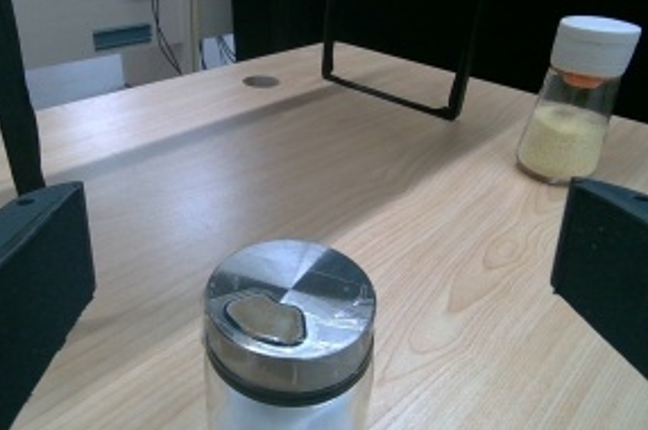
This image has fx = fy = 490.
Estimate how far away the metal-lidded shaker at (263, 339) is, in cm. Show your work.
Real size ≈ 5.5 cm
Edges: (205, 339), (372, 339)
Apparent size = 372 − 205 = 167 px
Distance = focal length × real size / apparent size = 490 × 5.5 / 167 = 16.1 cm
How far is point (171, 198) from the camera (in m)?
0.441
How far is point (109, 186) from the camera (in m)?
0.459
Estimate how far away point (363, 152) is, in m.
0.526
